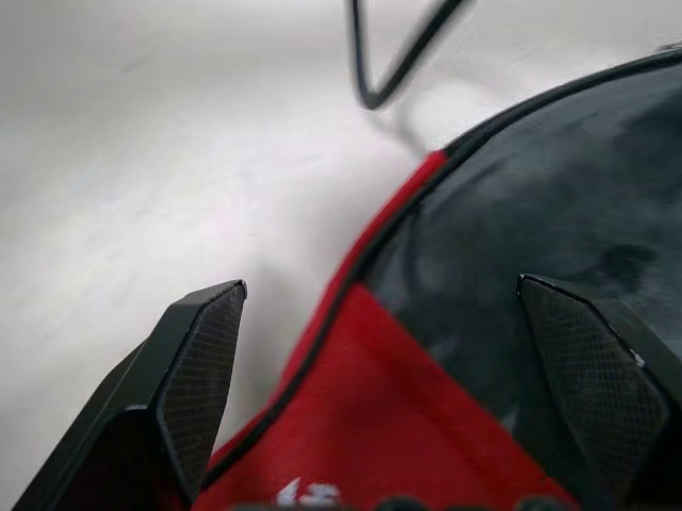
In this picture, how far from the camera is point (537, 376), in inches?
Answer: 3.8
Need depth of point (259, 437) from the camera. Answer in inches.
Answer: 3.9
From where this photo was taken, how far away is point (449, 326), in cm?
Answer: 10.4
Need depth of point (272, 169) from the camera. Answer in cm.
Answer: 14.8
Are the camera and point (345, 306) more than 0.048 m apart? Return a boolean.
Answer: True
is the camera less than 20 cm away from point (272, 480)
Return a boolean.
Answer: True
